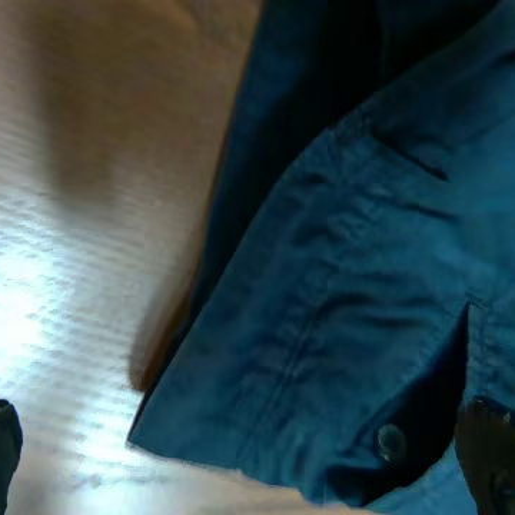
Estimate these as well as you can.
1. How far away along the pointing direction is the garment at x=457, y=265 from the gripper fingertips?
roughly 0.121 m
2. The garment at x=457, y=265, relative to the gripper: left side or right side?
right
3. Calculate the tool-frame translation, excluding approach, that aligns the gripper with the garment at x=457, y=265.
right: 0.101 m; down: 0.025 m
